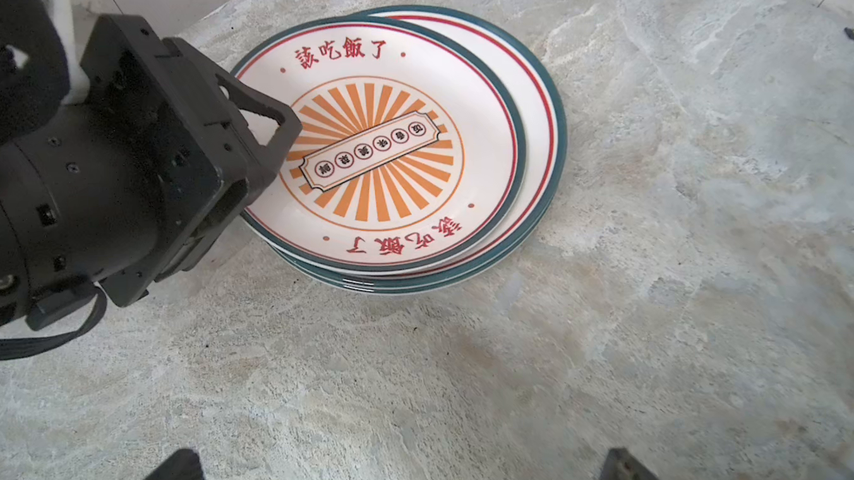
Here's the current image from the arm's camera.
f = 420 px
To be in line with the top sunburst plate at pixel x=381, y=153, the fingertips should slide 0.2cm left.
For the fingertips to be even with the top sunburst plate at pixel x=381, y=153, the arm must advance 19.8cm.
